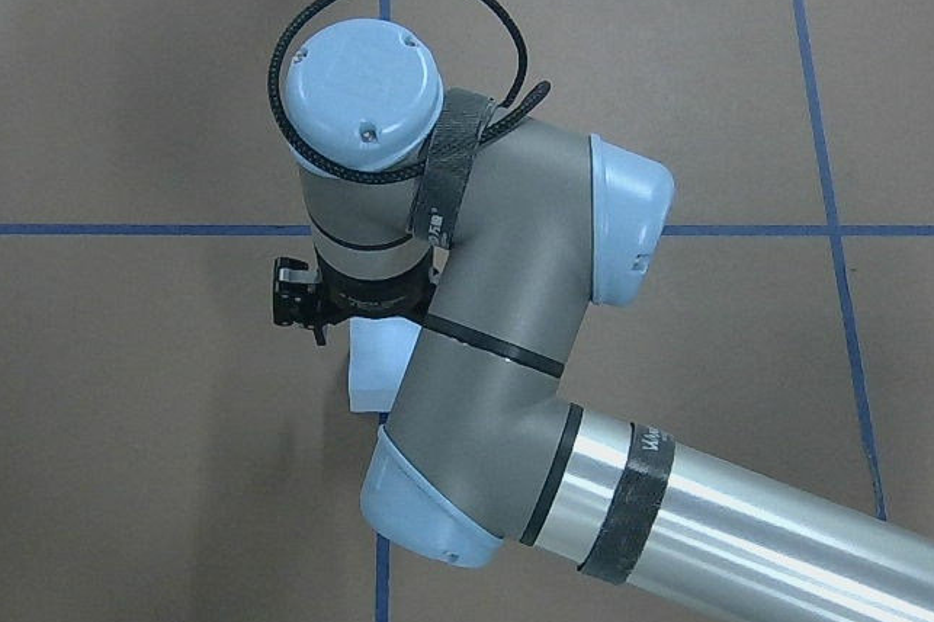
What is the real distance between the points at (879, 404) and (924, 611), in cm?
42.8
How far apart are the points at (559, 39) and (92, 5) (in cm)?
45.2
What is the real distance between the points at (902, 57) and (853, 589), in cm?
69.3
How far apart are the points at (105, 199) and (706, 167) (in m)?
0.544
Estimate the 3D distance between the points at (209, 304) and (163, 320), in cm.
4.1
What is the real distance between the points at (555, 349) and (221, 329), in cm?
44.0
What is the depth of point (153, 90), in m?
0.948
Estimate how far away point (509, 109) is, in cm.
49.4
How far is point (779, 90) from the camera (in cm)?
95.5
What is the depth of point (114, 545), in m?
0.796
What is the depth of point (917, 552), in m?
0.475
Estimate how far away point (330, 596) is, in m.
0.788
